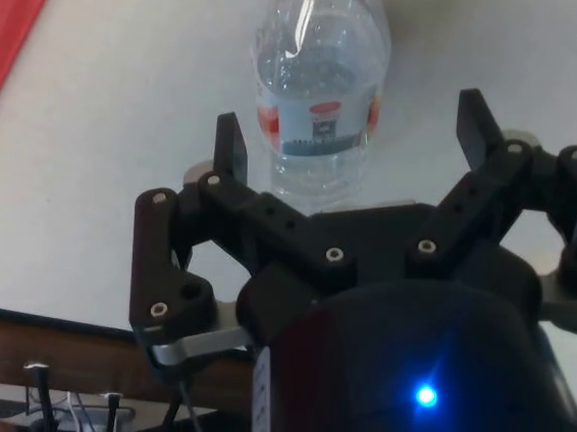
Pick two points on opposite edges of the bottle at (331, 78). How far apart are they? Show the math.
True span ≈ 5.6 cm
Edge pixels: (257, 78), (383, 78)
Span in the image = 383 - 257 = 126 px
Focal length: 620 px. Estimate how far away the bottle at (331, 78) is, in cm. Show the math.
Depth = focal length × true span / span in the image = 620 × 5.6 / 126 = 27.6 cm
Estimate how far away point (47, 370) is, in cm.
110.3
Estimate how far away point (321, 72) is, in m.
0.262
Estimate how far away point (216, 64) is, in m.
0.344
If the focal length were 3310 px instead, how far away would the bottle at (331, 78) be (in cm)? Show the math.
Depth = focal length × true span / span in the image = 3310 × 5.6 / 126 = 147.1 cm
